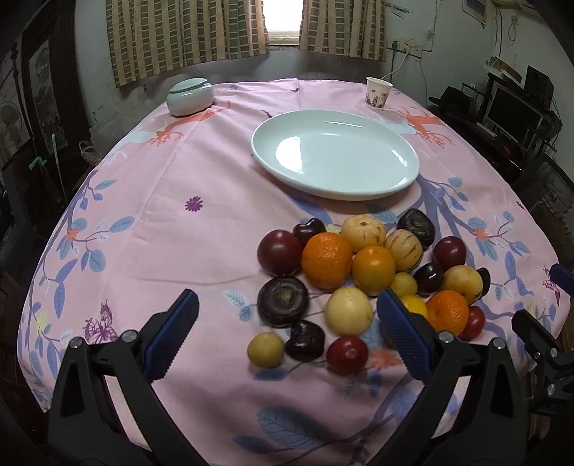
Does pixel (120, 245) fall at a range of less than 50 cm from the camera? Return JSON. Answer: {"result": true}
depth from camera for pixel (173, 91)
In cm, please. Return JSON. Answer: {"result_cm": 44.4}
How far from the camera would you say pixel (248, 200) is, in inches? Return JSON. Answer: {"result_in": 10.4}
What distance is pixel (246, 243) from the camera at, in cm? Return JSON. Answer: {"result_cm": 22.1}
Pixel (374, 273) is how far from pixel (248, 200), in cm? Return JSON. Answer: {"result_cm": 16.8}
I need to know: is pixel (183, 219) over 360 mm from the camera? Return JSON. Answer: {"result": false}
